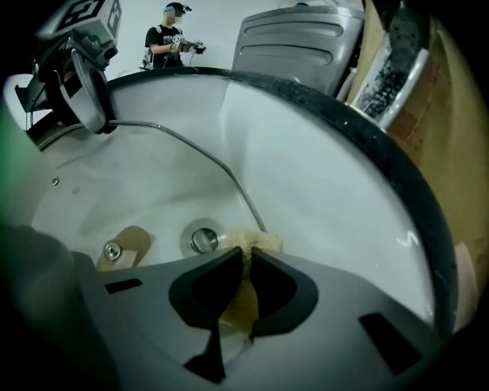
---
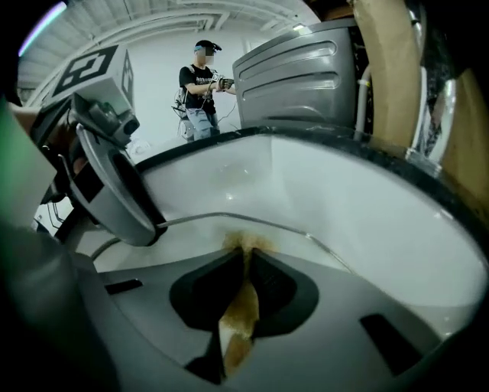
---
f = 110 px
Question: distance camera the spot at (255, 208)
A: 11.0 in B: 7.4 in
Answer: B

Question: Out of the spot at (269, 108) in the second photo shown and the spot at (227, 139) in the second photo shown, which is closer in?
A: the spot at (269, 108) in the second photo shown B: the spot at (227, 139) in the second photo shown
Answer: B

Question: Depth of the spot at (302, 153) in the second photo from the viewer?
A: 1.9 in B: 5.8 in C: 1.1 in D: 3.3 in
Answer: B

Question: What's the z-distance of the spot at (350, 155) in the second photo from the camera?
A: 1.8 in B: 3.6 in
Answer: B

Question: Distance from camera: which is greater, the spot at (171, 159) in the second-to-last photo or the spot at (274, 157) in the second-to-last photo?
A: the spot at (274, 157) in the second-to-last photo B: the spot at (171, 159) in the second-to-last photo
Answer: B

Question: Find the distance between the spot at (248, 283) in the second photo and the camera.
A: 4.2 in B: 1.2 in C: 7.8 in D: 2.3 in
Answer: A

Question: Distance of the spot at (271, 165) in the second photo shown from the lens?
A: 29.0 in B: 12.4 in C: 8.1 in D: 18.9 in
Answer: C

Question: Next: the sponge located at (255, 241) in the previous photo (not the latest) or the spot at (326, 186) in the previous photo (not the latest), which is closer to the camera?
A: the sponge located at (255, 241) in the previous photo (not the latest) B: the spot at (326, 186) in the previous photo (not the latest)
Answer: B

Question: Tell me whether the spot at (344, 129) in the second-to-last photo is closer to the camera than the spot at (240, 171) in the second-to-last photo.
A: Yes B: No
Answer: A

